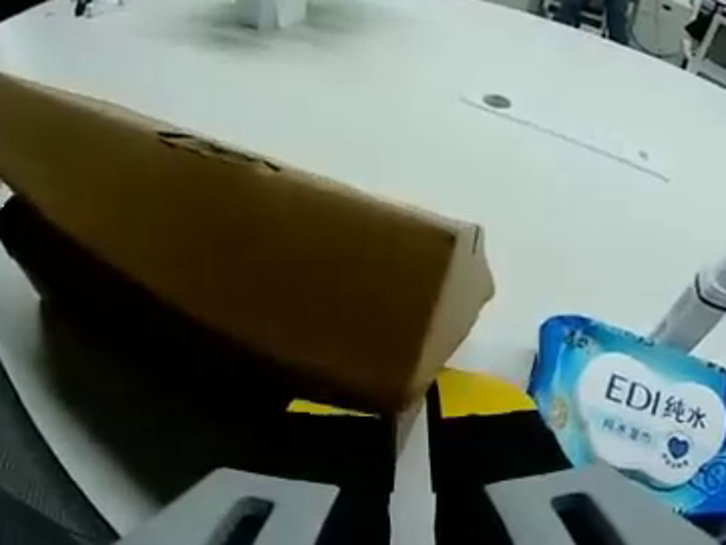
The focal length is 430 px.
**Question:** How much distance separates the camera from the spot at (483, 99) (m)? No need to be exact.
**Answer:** Around 0.51 m.

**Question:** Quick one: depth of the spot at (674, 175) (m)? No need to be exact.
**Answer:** Around 0.42 m.

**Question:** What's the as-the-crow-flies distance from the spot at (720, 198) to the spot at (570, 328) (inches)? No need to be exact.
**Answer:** Around 15 in.

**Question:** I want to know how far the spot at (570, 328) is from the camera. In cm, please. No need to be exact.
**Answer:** Around 24 cm.

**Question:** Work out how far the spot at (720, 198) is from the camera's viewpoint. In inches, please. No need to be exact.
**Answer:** Around 15 in.

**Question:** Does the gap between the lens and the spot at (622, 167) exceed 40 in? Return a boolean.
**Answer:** False

